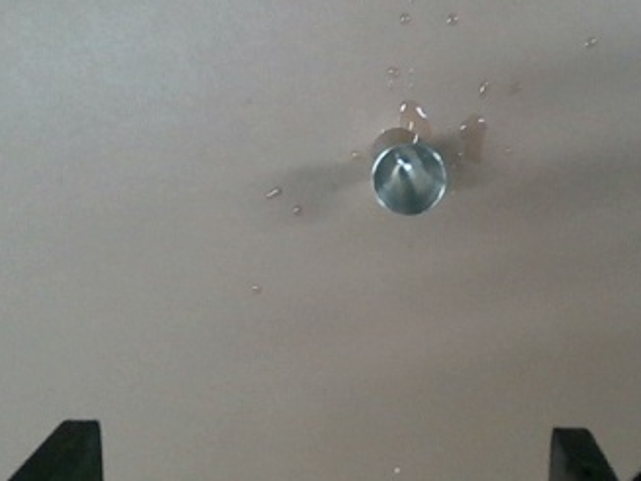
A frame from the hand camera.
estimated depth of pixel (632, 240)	0.614 m
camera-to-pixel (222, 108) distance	0.598 m
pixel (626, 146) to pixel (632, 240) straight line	0.079 m
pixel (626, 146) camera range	0.595 m
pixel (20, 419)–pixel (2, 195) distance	0.191 m
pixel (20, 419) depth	0.669 m
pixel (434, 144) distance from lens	0.600 m
